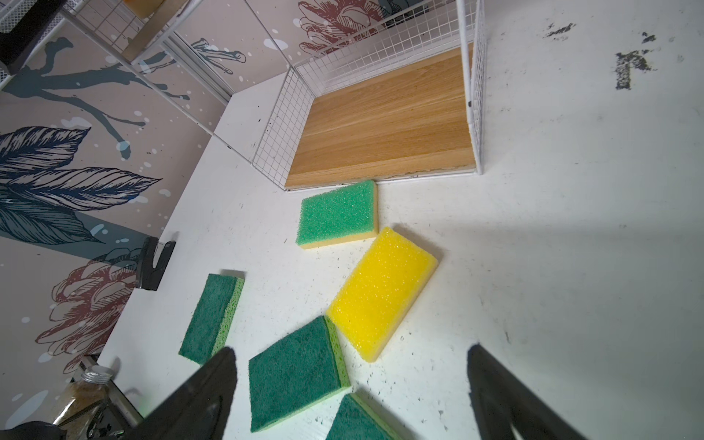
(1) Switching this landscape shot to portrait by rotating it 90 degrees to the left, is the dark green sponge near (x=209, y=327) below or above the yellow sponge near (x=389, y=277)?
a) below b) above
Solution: a
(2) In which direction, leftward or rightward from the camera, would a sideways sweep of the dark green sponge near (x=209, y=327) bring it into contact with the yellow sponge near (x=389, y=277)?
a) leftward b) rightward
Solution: b
